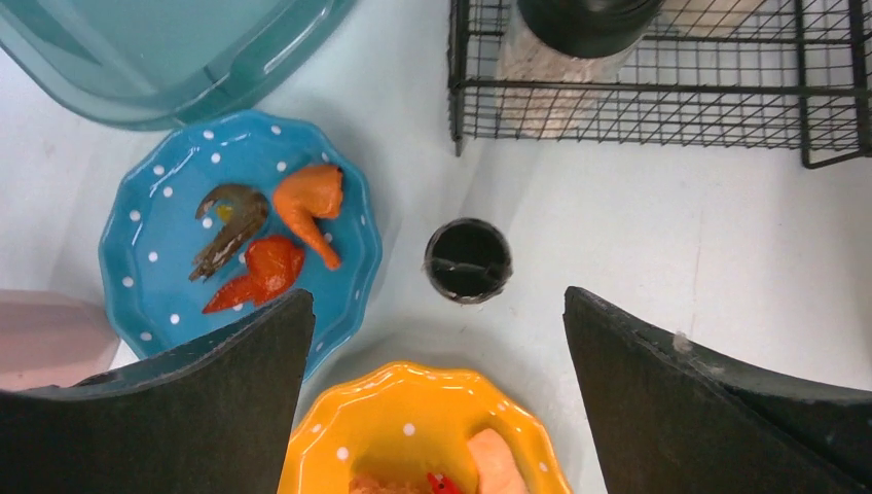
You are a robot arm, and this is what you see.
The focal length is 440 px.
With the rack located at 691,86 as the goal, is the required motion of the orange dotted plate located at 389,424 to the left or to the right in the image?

right

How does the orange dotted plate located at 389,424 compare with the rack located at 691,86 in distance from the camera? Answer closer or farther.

farther

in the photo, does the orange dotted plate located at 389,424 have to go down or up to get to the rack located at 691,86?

up

